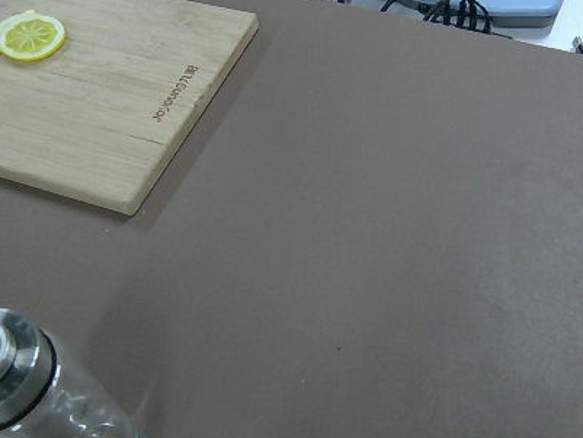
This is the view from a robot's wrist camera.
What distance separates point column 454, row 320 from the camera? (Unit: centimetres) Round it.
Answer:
Looks like 46 cm.
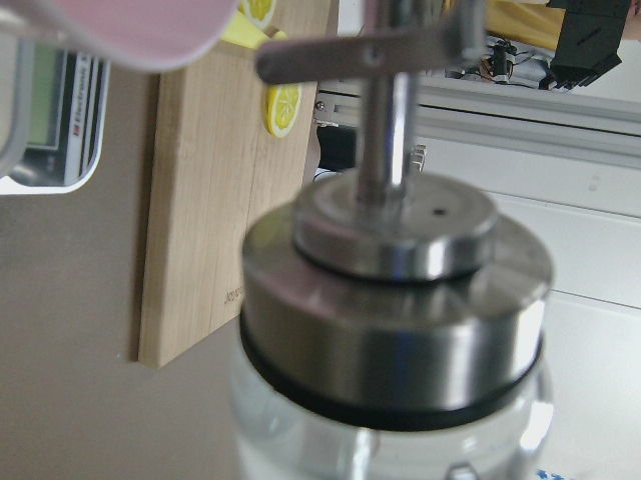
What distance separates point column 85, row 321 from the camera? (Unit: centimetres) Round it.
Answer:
Looks like 25 cm.
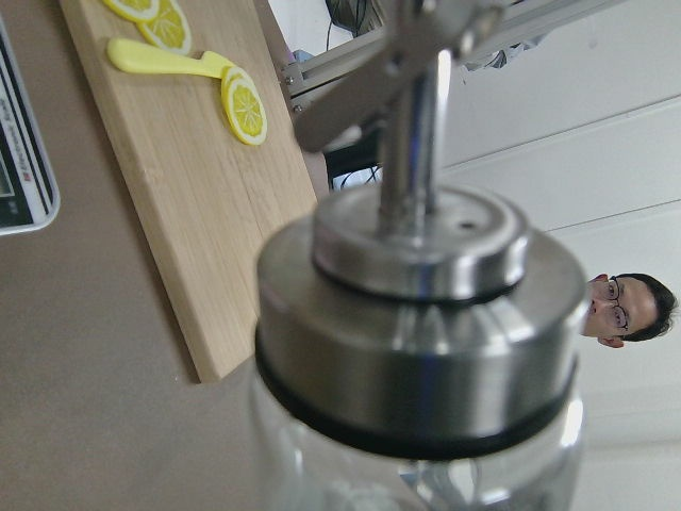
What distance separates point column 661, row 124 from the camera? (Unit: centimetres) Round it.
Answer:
Looks like 201 cm.
